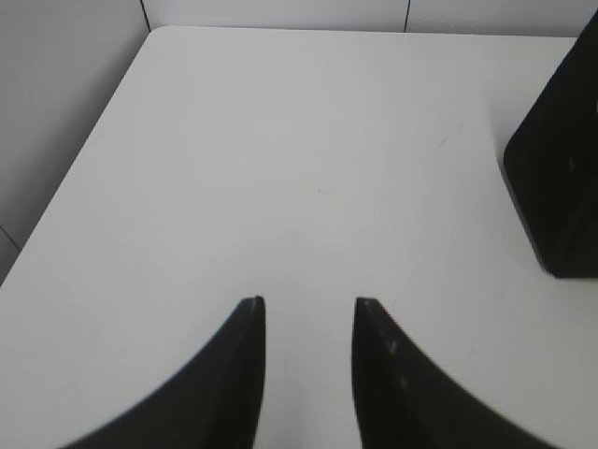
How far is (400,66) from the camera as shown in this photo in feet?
1.935

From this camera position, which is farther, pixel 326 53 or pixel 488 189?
pixel 326 53

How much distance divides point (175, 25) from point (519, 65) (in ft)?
1.550

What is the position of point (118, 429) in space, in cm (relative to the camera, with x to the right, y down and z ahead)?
(-2.5, 3.1, 6.5)

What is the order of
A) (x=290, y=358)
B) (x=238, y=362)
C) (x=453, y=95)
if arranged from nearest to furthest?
(x=238, y=362)
(x=290, y=358)
(x=453, y=95)

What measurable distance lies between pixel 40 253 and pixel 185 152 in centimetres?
16.4

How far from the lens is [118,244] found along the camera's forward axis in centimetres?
39.4

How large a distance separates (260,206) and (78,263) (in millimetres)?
159

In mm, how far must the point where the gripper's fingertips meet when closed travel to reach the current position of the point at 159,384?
233

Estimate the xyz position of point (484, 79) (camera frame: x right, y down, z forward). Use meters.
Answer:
(0.227, -0.158, 0.566)

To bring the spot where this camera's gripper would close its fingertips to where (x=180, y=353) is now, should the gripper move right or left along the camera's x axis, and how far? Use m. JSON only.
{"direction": "left", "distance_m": 0.086}

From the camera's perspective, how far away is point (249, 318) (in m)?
0.102

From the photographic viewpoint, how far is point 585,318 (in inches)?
13.54

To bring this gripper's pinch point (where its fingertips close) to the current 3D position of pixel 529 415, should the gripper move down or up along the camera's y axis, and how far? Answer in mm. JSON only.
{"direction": "down", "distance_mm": 101}

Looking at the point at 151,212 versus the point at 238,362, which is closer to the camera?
the point at 238,362

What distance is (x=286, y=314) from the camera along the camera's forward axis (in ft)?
1.144

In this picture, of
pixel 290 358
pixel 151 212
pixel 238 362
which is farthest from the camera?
pixel 151 212

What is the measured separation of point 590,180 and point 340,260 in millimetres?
189

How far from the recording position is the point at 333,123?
1.667ft

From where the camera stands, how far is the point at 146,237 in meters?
0.400

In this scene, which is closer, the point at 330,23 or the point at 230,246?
the point at 230,246

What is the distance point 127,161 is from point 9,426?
0.833ft

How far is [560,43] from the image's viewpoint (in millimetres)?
625

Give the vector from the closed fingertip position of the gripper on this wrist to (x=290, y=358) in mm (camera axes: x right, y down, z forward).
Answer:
(-8, 74, 204)

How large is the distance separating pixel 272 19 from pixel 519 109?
13.86 inches

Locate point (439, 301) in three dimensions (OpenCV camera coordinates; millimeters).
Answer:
(108, 71, 354)

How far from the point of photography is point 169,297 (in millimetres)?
359
